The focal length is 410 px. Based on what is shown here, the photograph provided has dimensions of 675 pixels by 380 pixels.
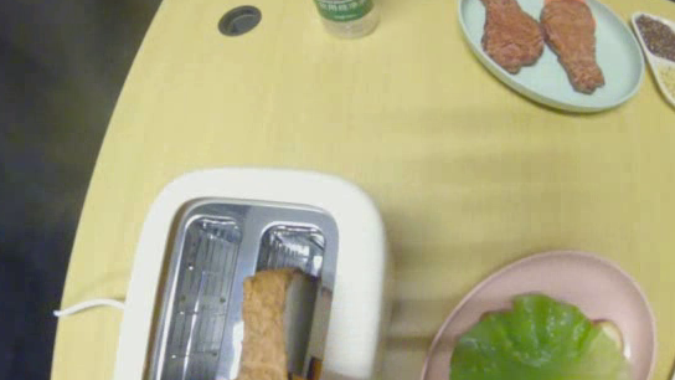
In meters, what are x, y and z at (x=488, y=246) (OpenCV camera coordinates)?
(0.125, 0.050, 0.316)

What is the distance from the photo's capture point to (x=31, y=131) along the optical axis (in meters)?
0.50

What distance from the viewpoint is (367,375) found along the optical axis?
0.15 meters

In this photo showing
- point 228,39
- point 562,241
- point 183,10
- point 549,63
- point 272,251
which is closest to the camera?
point 272,251

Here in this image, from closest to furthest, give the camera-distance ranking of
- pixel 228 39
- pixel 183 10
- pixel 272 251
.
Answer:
pixel 272 251, pixel 228 39, pixel 183 10

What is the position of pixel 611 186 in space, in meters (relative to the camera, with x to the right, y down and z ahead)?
(0.254, -0.011, 0.313)

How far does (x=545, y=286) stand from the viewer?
0.28m

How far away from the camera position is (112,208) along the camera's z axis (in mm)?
388

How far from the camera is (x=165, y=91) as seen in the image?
433 mm

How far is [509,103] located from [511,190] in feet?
0.32

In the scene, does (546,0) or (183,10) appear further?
(183,10)

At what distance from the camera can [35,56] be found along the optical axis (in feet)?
1.53

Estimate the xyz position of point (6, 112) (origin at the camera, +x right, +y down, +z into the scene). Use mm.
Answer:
(-482, -152, 451)

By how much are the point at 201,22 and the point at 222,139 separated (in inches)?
8.50

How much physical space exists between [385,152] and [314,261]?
203 mm

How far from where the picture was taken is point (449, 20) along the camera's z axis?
40.3 centimetres

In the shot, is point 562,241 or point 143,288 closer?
point 143,288

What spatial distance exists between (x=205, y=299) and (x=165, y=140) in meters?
0.28

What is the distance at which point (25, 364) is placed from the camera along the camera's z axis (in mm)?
506

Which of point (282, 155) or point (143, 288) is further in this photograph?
point (282, 155)

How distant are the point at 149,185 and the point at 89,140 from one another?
325 millimetres

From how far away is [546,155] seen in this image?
1.095 feet

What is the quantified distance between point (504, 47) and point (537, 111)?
0.08 meters
